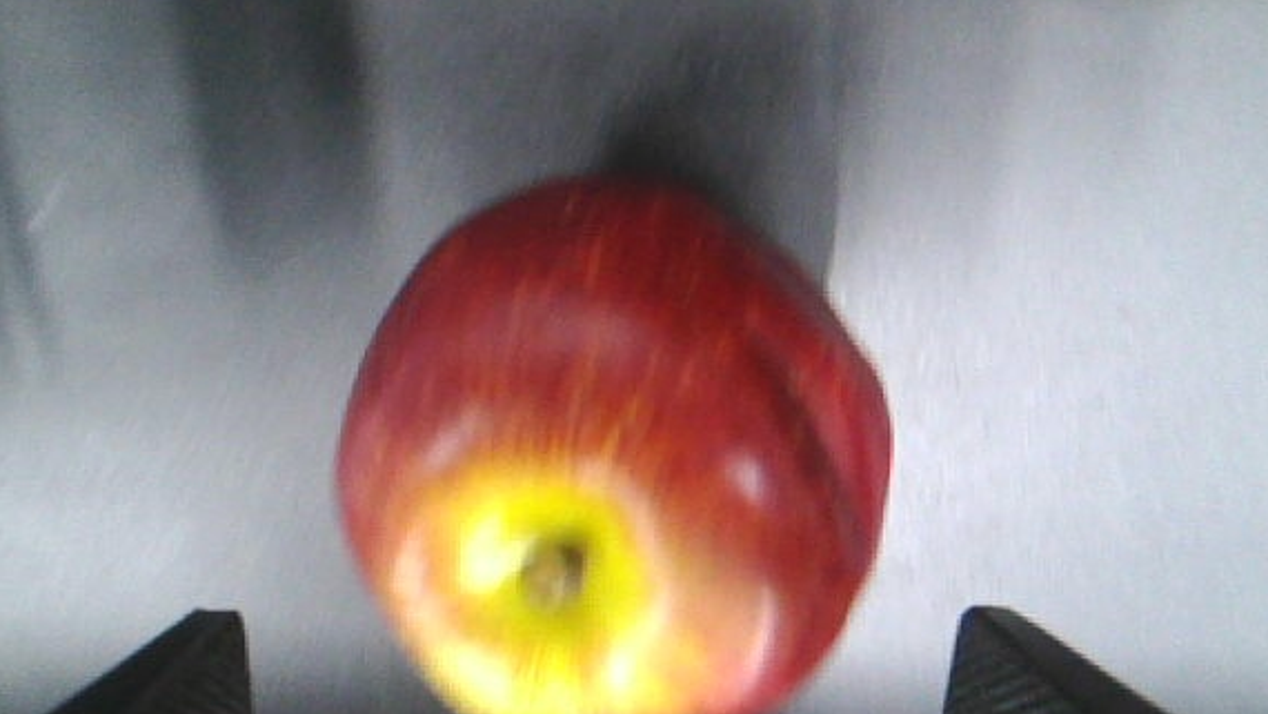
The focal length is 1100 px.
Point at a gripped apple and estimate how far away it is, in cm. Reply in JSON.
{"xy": [617, 439], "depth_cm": 12.1}
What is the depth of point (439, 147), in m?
0.191
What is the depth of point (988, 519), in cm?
20.8
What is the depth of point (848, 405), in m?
0.132
